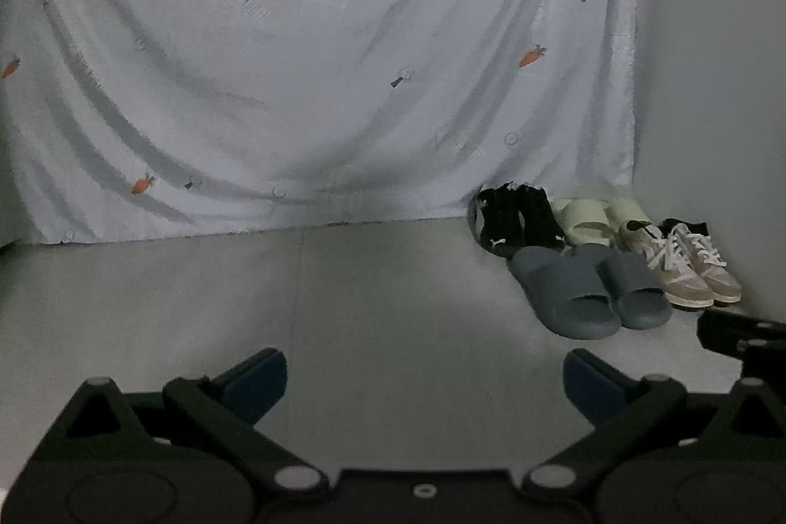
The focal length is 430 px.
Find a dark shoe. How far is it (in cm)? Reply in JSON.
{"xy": [498, 230], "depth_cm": 82.7}
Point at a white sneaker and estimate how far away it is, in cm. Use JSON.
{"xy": [683, 288], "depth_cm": 63.2}
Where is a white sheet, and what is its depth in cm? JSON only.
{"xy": [190, 58], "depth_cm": 72.8}
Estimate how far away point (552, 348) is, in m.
0.581
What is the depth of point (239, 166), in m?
0.847
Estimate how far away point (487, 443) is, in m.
0.432
